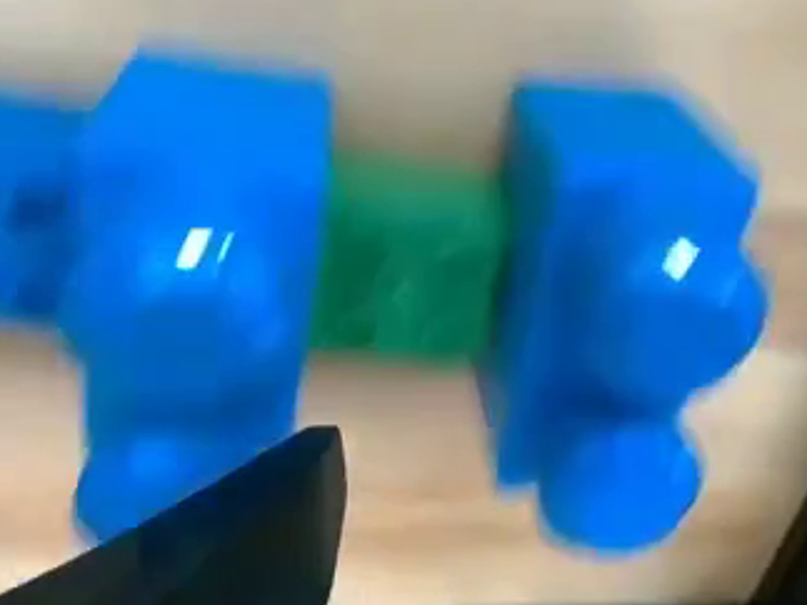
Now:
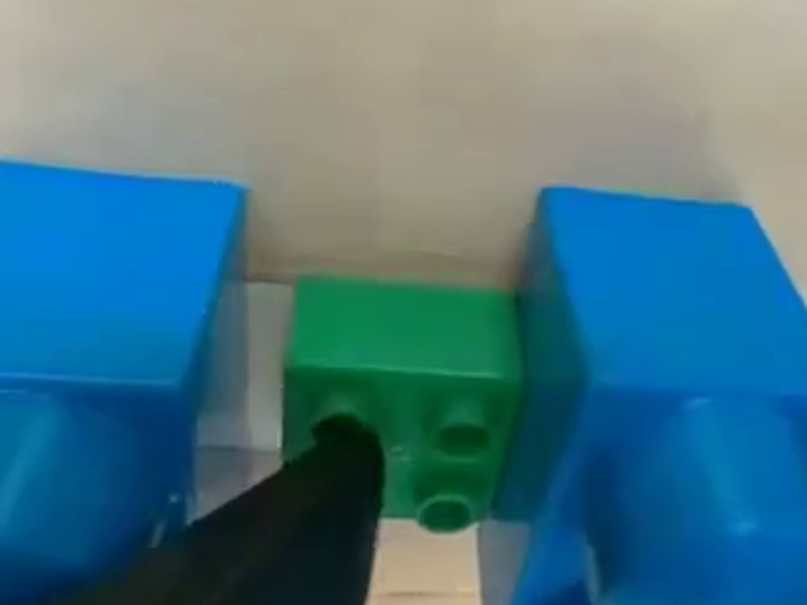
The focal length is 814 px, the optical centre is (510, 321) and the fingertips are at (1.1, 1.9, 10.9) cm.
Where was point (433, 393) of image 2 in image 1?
[439, 236]
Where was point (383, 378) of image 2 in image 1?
[403, 228]
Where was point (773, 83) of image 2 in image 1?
out of view
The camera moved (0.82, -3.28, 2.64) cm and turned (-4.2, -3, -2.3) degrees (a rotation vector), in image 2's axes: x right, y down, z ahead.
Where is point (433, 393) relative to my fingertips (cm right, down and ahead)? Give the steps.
Match in image 1: (439, 236)
Lens distortion: small
With the camera's turn undone = (439, 236) rotated by (4.2, 3, 2.3) degrees = (486, 174)
Disparity in y = 174 − 393 = -219 px
Pixels from centre = 174 − 321 = -147 px
Depth = (focal length × move down − pixels from centre × move ahead) ÷ disparity = (814 × (-3.28) − (-147) × 2.64) ÷ (-219) = (-2669.92 − (-388.08)) ÷ (-219) = -2281.84 ÷ (-219) = 10.4 cm
Right of the camera = (x − centre x) × depth ÷ focal length = (433 − 510) × 10.4 ÷ 814 = -1.0 cm
Down from the camera = (y − centre y) × depth ÷ focal length = (393 − 321) × 10.4 ÷ 814 = 0.9 cm
From the fingertips = (right, down, depth) − fingertips = (-1.0, 0.9, 10.4) − (1.1, 1.9, 10.9) = (-2.1, -1.0, -0.5) cm
Between the fingers? maybe
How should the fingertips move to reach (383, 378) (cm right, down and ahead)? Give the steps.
Match in image 1: (403, 228)
Lens distortion: small
With the camera's turn undone = (403, 228) rotated by (4.2, 3, 2.3) degrees = (450, 164)
Disparity in y = 164 − 378 = -214 px
Pixels from centre = 164 − 321 = -157 px
Depth = (focal length × move down − pixels from centre × move ahead) ÷ disparity = (814 × (-3.28) − (-157) × 2.64) ÷ (-214) = (-2669.92 − (-414.48)) ÷ (-214) = -2255.44 ÷ (-214) = 10.5 cm
Right of the camera = (x − centre x) × depth ÷ focal length = (383 − 510) × 10.5 ÷ 814 = -1.6 cm
Down from the camera = (y − centre y) × depth ÷ focal length = (378 − 321) × 10.5 ÷ 814 = 0.7 cm
From the fingertips = (right, down, depth) − fingertips = (-1.6, 0.7, 10.5) − (1.1, 1.9, 10.9) = (-2.7, -1.2, -0.4) cm
Between the fingers? maybe
